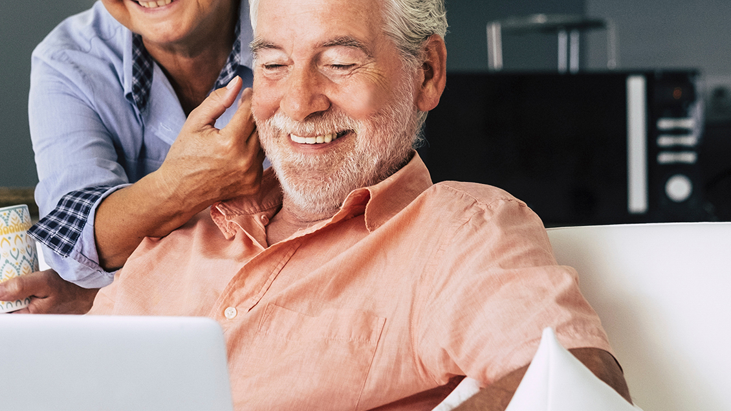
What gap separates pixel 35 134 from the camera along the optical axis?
1.83 meters

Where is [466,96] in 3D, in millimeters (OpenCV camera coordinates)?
(239, -259, 3332)

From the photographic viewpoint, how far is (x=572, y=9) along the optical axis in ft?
14.2

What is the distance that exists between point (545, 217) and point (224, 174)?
6.41 ft

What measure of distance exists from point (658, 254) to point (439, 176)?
1919 mm

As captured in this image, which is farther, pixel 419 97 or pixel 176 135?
pixel 176 135

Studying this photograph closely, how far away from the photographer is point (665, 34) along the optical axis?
4.13 metres

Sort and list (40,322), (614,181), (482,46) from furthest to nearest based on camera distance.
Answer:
(482,46)
(614,181)
(40,322)

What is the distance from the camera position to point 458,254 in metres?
1.35

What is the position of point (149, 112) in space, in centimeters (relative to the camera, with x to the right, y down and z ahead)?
(-29, -12, 184)

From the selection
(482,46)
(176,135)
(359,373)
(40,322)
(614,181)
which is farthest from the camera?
(482,46)

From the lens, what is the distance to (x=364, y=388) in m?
1.37

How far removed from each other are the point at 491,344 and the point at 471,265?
87 millimetres

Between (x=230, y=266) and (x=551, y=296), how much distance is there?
402 millimetres

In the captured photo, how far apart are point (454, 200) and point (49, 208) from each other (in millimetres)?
611

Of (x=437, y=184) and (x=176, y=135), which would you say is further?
(x=176, y=135)

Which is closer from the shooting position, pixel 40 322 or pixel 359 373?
pixel 40 322

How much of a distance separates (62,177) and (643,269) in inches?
29.4

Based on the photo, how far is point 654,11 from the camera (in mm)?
4160

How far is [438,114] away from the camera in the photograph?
3320 millimetres

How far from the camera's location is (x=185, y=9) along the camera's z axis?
172cm

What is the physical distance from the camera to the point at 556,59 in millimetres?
4276

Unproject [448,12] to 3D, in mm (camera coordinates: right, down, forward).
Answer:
(253, -587, 4272)
